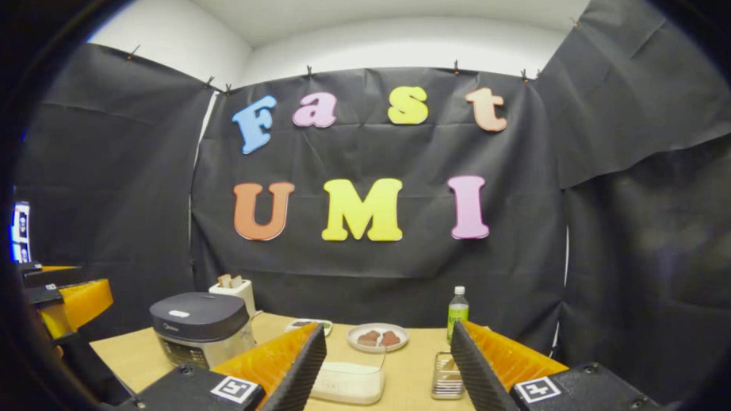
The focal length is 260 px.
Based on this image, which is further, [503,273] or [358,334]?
[503,273]

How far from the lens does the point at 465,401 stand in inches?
13.60

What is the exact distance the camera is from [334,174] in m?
1.168

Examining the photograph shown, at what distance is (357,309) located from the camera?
40.17 inches

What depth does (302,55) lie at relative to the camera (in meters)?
1.497

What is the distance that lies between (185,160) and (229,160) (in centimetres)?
25.6

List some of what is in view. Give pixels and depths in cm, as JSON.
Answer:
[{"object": "chopstick holder", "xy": [447, 375], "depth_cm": 37.7}, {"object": "rice cooker", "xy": [200, 328], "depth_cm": 35.8}]

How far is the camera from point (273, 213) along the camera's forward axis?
1133 millimetres

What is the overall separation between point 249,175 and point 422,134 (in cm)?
88.4

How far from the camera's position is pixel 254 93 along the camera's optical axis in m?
1.298

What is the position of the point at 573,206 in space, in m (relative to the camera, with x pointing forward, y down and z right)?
(0.818, -0.019, 0.886)

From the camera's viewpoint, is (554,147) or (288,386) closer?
(288,386)

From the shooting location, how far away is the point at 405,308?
99.4cm

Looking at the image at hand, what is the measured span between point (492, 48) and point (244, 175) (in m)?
1.877

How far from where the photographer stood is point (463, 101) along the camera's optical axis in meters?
1.184

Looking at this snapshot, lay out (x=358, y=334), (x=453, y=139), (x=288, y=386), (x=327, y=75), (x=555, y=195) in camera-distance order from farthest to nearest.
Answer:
1. (x=327, y=75)
2. (x=453, y=139)
3. (x=555, y=195)
4. (x=358, y=334)
5. (x=288, y=386)

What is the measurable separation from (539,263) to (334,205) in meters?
0.956

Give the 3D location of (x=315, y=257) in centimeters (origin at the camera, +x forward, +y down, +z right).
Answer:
(108.1, 25.6, -22.5)
